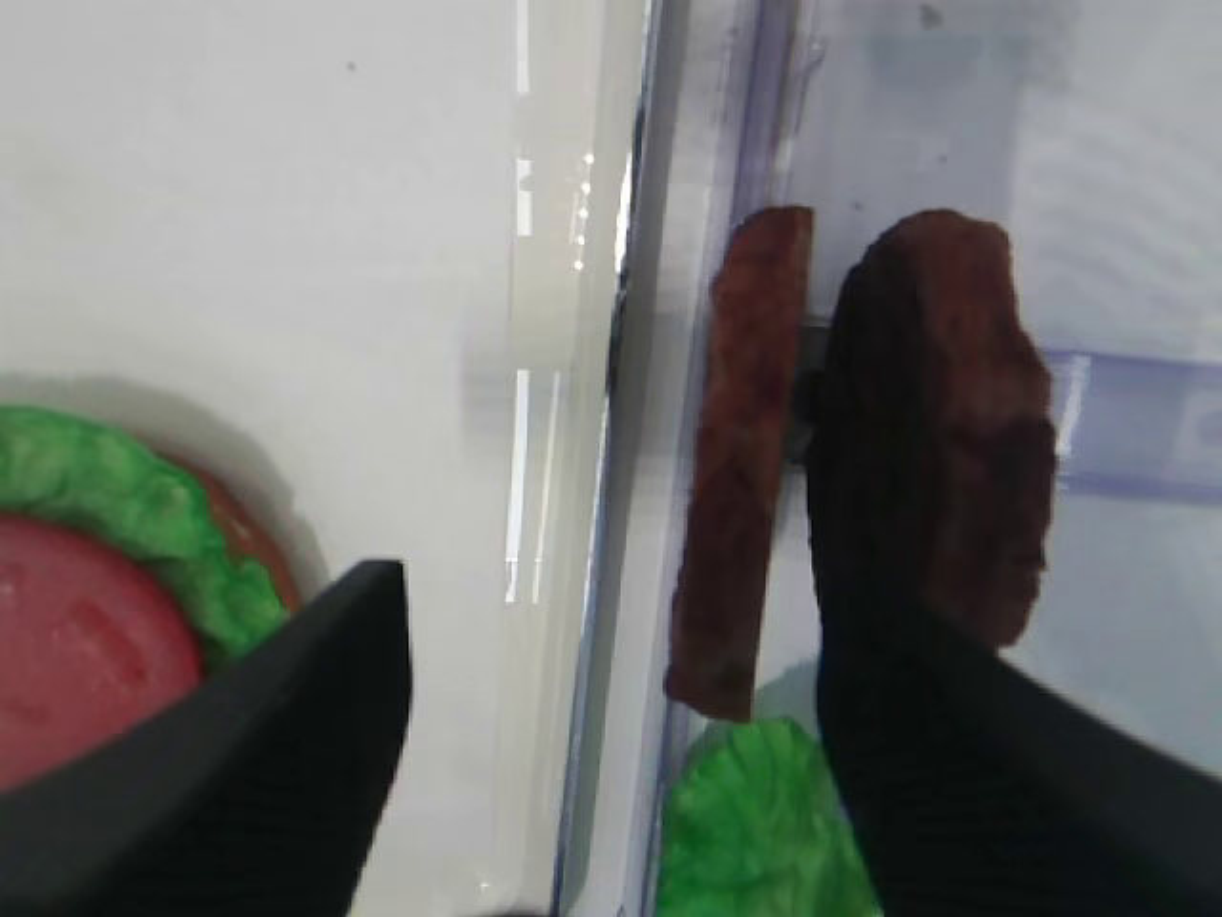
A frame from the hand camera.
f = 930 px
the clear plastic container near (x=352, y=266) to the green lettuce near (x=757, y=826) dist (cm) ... 16.6
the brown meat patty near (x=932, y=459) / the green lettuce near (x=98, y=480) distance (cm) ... 17.2
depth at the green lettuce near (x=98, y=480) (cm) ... 20.3
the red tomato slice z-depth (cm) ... 20.4
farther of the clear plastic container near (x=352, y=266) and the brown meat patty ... clear plastic container
